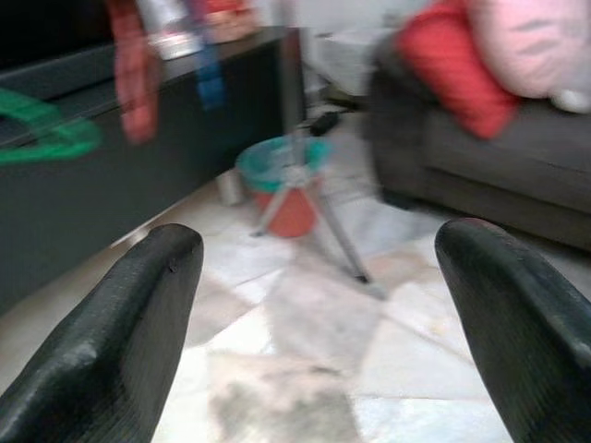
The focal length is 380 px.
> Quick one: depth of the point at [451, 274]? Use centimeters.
around 9.5 centimeters
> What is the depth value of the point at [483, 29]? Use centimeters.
around 82.4 centimeters
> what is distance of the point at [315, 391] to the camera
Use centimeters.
around 82.9 centimeters
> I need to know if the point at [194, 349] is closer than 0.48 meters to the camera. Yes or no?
no
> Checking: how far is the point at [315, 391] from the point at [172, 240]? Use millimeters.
around 831 millimeters
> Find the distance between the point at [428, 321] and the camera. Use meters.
around 0.930 meters
